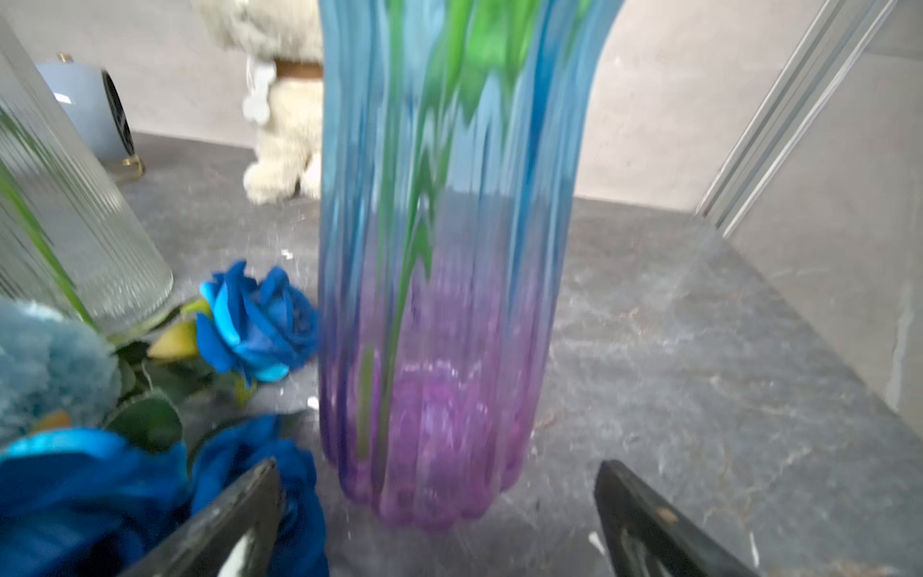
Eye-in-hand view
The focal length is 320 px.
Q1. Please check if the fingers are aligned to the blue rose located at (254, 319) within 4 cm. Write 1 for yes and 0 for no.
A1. 0

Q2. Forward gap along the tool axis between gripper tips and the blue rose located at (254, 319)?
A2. Around 3.0 in to go.

